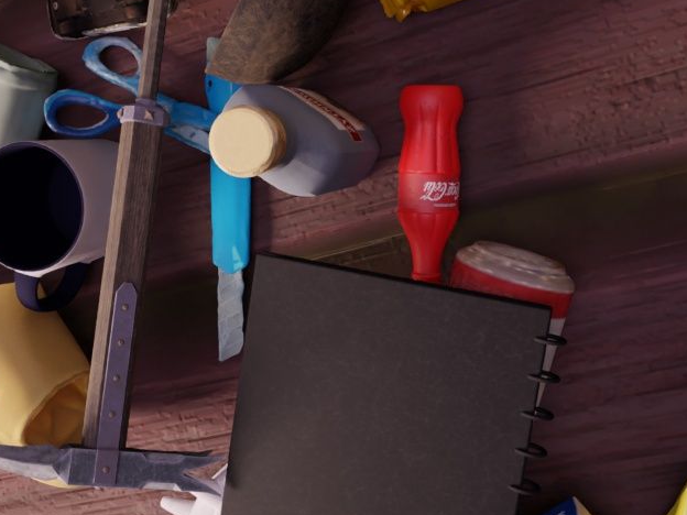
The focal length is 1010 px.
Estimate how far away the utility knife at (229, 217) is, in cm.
64.9
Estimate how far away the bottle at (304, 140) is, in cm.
55.6
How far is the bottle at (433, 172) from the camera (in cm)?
59.4
